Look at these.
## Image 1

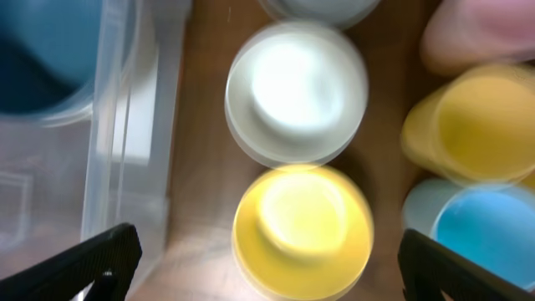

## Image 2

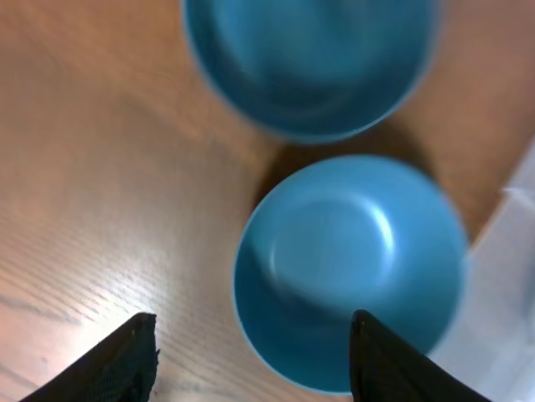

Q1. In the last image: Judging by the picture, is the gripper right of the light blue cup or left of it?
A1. Left.

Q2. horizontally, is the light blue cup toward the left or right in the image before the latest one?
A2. Right.

